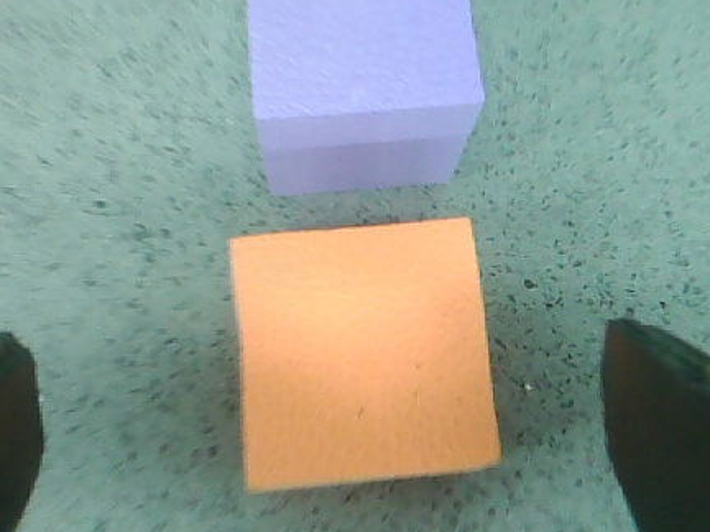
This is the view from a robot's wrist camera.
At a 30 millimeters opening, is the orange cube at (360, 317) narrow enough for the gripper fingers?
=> no
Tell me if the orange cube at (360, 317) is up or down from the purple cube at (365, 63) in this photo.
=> down
